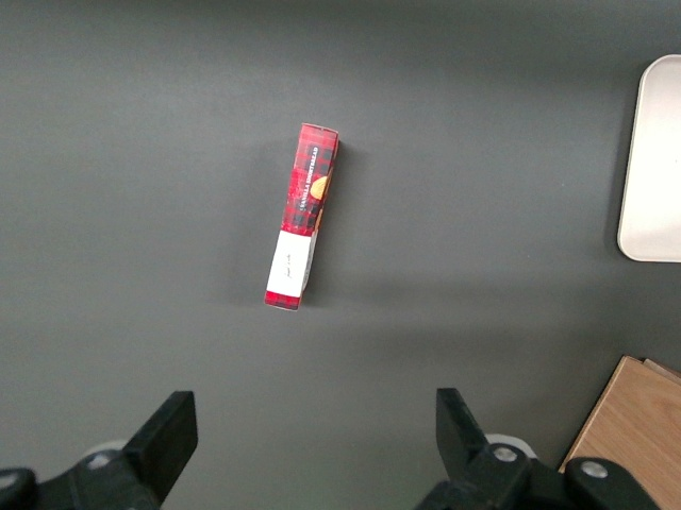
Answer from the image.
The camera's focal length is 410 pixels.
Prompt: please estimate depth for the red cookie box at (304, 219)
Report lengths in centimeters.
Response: Estimated at 45.6 centimeters.

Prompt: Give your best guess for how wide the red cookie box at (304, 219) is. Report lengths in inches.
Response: Around 1.7 inches, I'd say.

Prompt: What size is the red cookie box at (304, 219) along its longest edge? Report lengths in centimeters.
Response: That's around 22.5 centimeters.

